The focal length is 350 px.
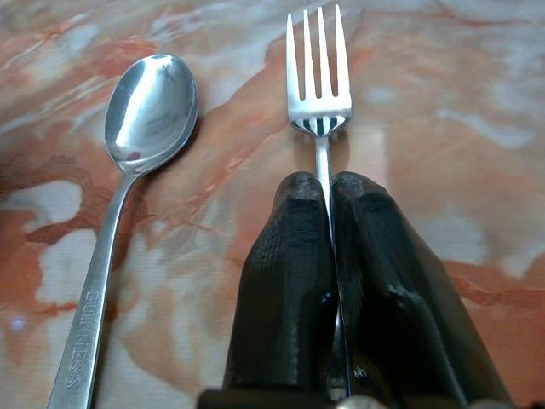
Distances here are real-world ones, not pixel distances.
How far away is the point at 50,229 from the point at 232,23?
0.144 meters

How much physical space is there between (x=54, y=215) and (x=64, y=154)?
34 mm

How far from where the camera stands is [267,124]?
13.5 cm

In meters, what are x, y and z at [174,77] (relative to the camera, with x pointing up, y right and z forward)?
(0.051, -0.041, 0.141)

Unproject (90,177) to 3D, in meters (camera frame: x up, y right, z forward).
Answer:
(0.010, -0.073, 0.137)

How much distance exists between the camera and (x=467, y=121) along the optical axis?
122 mm

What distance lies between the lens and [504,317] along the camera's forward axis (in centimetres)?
8.5

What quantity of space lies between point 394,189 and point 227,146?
64mm

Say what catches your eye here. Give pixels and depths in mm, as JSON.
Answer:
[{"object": "fork", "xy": [320, 108], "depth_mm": 132}]

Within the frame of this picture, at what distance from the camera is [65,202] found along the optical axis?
132 millimetres

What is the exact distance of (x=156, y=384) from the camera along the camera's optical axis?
89mm

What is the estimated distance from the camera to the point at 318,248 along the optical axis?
0.068 m

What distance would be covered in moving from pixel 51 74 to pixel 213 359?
19.8 centimetres

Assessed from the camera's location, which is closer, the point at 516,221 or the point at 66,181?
the point at 516,221

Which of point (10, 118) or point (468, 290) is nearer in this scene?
point (468, 290)

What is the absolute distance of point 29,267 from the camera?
4.63 inches

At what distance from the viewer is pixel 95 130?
15.5cm

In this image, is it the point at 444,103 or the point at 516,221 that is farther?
the point at 444,103
